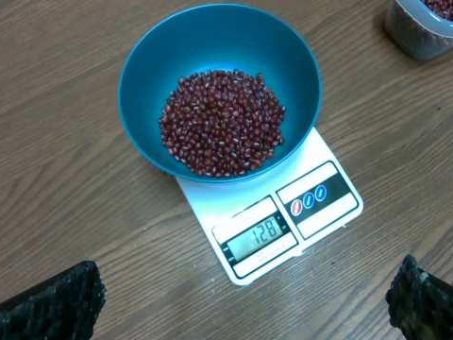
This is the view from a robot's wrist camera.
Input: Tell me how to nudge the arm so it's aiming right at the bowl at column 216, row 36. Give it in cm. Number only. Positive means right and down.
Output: -3.5, -5.8
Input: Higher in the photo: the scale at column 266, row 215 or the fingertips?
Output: the scale at column 266, row 215
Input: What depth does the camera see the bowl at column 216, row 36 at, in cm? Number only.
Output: 30.2
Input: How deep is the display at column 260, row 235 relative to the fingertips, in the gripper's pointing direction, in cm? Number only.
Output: 16.9
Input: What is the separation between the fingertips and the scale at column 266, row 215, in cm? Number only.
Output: 20.8
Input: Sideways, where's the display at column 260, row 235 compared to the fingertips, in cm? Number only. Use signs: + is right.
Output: 0.9
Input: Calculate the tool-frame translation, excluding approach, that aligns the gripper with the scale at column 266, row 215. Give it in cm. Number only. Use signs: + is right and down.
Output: 1.4, 10.1
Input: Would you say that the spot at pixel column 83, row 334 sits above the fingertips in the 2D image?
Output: no
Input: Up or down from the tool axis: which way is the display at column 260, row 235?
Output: down
